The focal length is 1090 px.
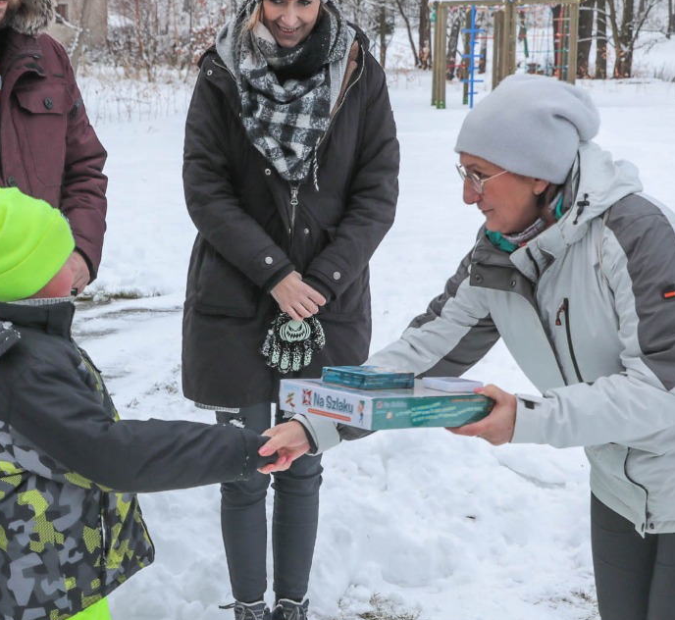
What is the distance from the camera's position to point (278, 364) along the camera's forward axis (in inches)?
135

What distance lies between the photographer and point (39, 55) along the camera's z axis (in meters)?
3.02

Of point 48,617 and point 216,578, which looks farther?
point 216,578

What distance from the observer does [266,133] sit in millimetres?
3368

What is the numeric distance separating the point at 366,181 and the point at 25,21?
1.16 meters

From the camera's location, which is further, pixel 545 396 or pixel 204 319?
pixel 204 319

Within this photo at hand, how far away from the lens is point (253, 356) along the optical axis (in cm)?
345

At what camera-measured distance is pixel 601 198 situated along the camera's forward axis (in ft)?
7.54

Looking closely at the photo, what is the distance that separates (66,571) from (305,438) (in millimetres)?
620

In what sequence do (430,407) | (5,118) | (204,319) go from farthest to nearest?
(204,319)
(5,118)
(430,407)

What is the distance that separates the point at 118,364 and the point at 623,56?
2588cm

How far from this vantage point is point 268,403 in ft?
11.6

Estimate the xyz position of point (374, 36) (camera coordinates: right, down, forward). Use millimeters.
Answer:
(1281, -9619, 39368)

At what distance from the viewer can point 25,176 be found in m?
2.98

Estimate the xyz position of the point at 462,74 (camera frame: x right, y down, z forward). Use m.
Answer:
(2.93, -5.52, 26.17)

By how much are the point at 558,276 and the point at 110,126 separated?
51.7ft

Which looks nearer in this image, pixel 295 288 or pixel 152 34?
pixel 295 288

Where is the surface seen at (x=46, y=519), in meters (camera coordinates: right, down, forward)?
(-0.63, 0.45, 2.31)

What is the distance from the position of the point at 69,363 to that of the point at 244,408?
1.22 metres

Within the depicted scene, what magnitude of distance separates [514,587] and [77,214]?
2.23 metres

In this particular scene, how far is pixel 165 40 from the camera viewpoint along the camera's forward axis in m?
27.9

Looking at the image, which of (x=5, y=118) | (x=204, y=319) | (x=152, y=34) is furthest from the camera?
(x=152, y=34)

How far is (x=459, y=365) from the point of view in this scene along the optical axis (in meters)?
2.88
